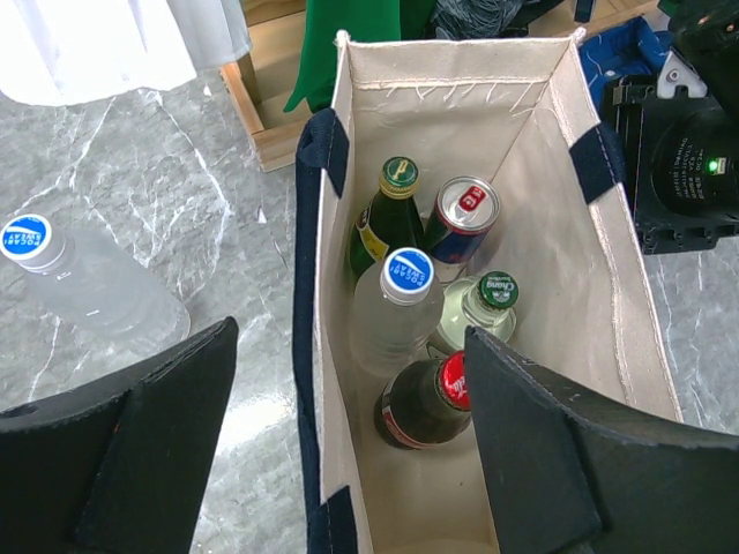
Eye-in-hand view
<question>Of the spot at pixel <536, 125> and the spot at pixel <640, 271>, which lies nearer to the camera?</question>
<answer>The spot at pixel <640, 271>.</answer>
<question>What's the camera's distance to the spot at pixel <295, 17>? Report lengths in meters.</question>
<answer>0.603 metres.</answer>
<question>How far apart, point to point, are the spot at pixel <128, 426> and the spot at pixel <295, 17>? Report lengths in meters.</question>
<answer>0.646 metres.</answer>
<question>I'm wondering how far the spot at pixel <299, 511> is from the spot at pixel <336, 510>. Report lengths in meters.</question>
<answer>0.246 metres.</answer>
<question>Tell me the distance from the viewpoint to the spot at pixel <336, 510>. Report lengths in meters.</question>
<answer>0.188 metres.</answer>
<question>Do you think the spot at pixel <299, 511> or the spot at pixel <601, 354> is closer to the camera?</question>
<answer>The spot at pixel <601, 354>.</answer>
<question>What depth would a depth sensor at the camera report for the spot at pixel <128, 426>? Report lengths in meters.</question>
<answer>0.083 metres.</answer>
